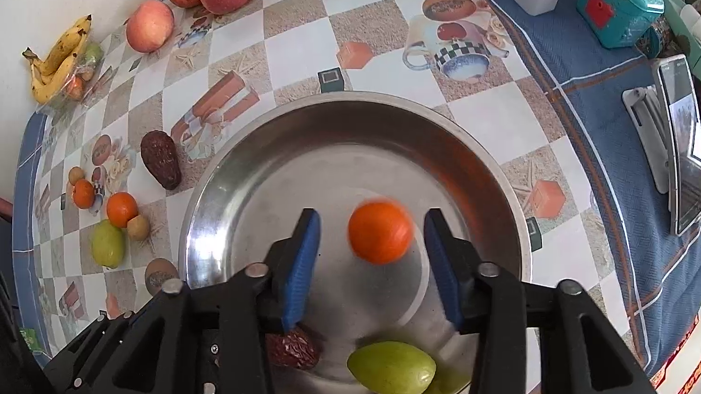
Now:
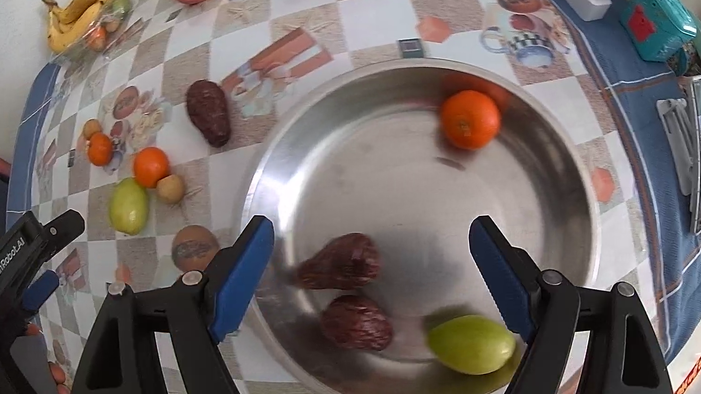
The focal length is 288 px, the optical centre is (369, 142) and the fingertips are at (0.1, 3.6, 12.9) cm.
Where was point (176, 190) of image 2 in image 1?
[142, 228]
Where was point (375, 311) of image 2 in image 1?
[298, 335]
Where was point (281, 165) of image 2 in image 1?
[213, 206]
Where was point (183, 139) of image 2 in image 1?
[146, 182]
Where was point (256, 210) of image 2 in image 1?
[193, 248]
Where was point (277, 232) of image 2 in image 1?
[213, 267]
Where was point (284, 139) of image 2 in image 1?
[211, 183]
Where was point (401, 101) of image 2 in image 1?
[316, 135]
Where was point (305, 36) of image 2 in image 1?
[236, 79]
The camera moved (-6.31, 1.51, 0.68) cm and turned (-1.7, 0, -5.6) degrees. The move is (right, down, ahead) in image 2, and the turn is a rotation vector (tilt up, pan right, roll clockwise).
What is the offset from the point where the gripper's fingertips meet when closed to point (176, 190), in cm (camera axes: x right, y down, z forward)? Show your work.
In image 1: (142, 228)
Lens distortion: too large to triangulate
Depth ≈ 19.3 cm
Right of the camera ≈ -15.6 cm
Down from the camera ≈ 3.9 cm
Offset = (right, down, depth) − fingertips = (-15.6, 3.9, 19.3) − (0.1, 3.6, 12.9) = (-15.7, 0.3, 6.4) cm
Between the fingers? no
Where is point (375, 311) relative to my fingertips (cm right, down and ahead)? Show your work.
In image 1: (298, 335)
Lens distortion: too large to triangulate
Depth ≈ 15.0 cm
Right of the camera ≈ 0.4 cm
Down from the camera ≈ 10.1 cm
Offset = (right, down, depth) − fingertips = (0.4, 10.1, 15.0) − (0.1, 3.6, 12.9) = (0.3, 6.5, 2.1) cm
Between the fingers? no
